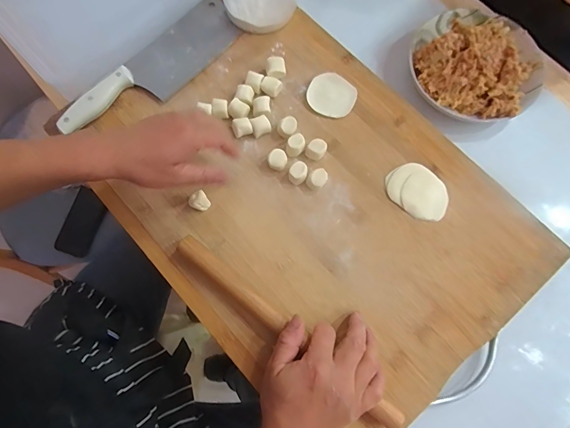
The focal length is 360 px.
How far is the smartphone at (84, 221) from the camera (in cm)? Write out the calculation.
Edges: (91, 189), (62, 252)
Real size parallel to the image plane ≈ 15.1 cm
Size in the image = √((91 − 62)² + (252 − 189)²) = 69 px
Depth = focal length × real size ÷ size in the image = 360 × 15.1 ÷ 69 = 78.8 cm
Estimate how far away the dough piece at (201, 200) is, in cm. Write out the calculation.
Edges: (193, 192), (204, 211)
Real size parallel to the image plane ≈ 2.7 cm
Size in the image = √((204 − 193)² + (211 − 192)²) = 22 px
Depth = focal length × real size ÷ size in the image = 360 × 2.7 ÷ 22 = 44.2 cm
